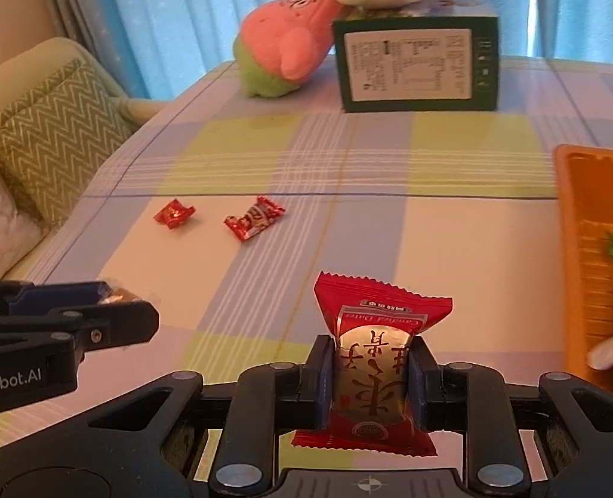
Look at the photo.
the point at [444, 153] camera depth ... 466 millimetres
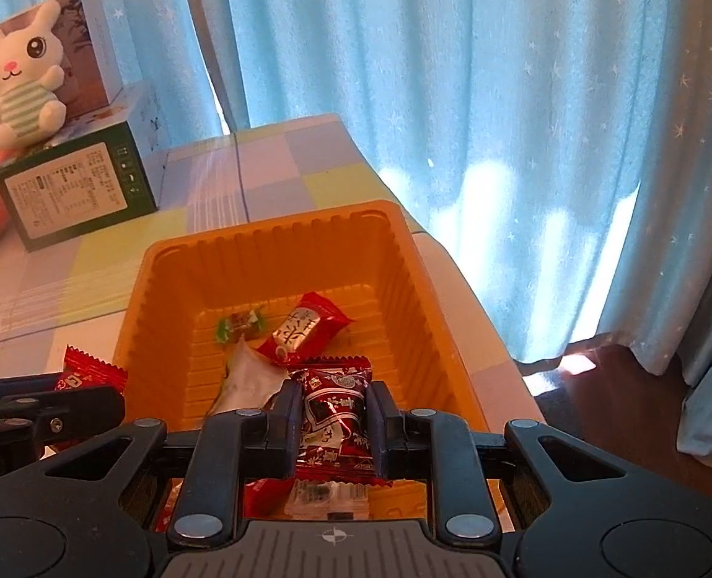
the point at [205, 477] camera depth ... 69 millimetres
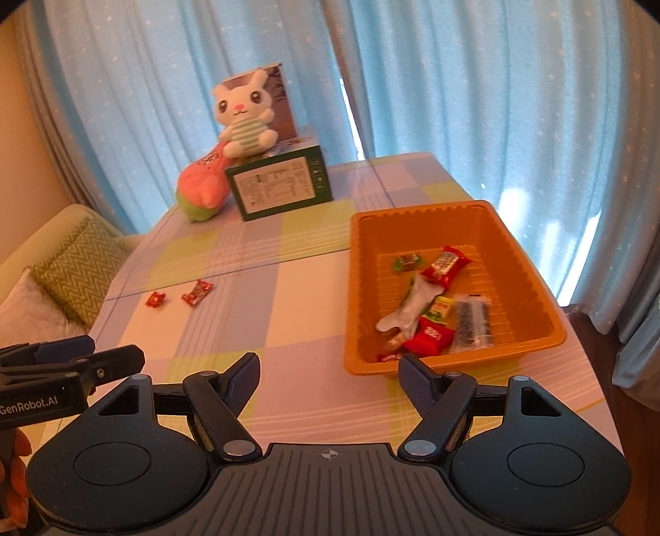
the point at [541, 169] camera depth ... 724 millimetres
